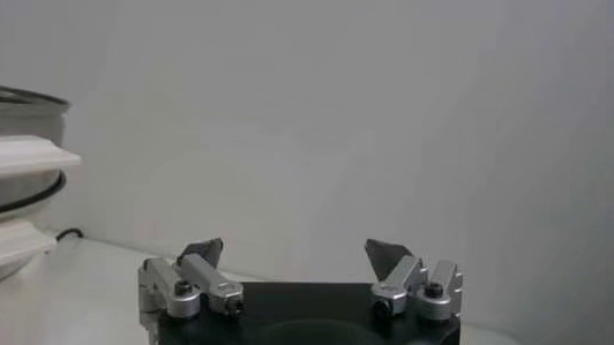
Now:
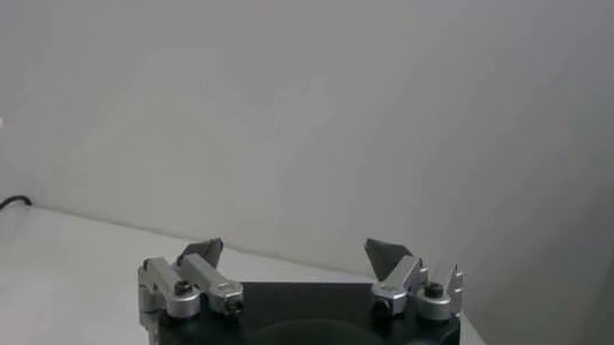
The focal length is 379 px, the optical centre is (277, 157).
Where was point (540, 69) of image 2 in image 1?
[603, 90]
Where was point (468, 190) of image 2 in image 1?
[529, 219]
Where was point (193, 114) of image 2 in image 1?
[240, 146]
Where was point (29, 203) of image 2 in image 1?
[81, 236]
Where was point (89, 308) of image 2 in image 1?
[146, 343]
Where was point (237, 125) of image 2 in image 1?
[284, 155]
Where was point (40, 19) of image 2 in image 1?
[97, 59]
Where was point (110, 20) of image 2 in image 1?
[161, 58]
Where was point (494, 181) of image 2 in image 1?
[558, 209]
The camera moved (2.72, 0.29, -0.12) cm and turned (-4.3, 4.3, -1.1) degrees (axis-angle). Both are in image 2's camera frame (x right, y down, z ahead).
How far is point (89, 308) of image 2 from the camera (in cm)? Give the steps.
Same point in image 1: (146, 343)
Lens distortion: small
Without the rotation = (146, 343) rotated by (4.3, -4.3, 1.1) degrees = (115, 311)
Shift in x = 115 - 89 = 26 px
Pixels from centre = 115 - 277 = -162 px
Depth = (focal length * move right - pixels from centre * move ahead) / shift = (379 * 2.72 - (-162) * (-0.12)) / 26 = (1030.88 - 19.44) / 26 = 1011.44 / 26 = 38.9 cm
